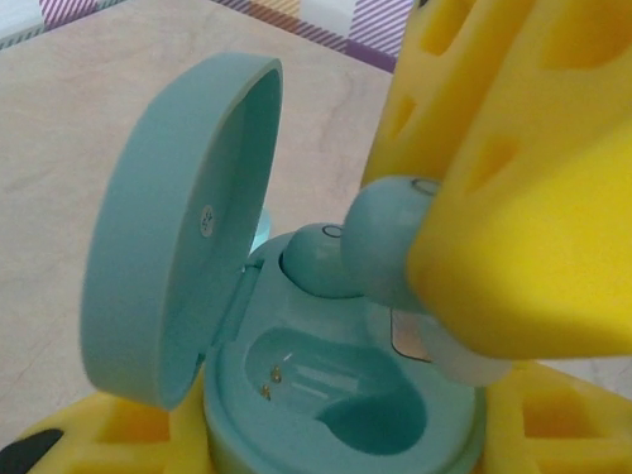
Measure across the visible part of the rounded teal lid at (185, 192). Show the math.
Real size ≈ 4.5 cm
Edges: (127, 398), (225, 55)
Size in pixels = √((225 - 127)² + (398 - 55)²) = 357 px
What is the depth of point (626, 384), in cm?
38.5
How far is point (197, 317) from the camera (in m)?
0.07
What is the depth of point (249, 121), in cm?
8.8
